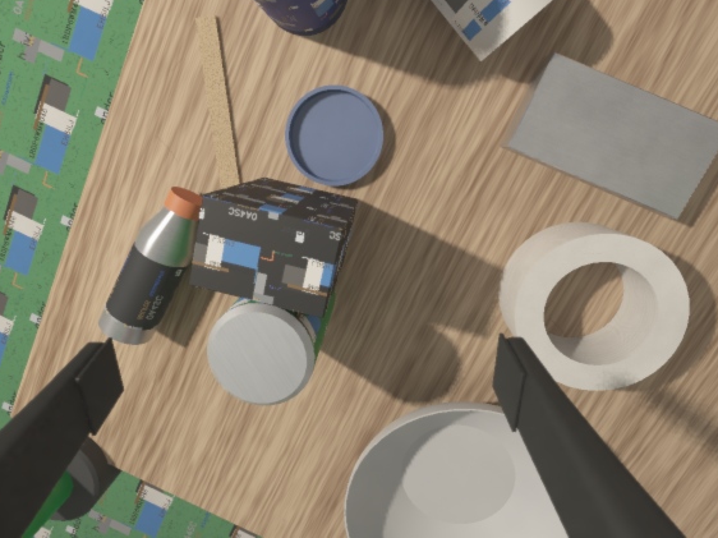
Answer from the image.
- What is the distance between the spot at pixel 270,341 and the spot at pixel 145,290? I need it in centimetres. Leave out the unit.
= 14
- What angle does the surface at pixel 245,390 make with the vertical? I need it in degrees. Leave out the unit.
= 89
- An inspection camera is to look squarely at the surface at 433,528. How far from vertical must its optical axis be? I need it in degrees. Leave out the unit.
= 29
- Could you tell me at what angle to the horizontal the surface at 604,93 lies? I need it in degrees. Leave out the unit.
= 0
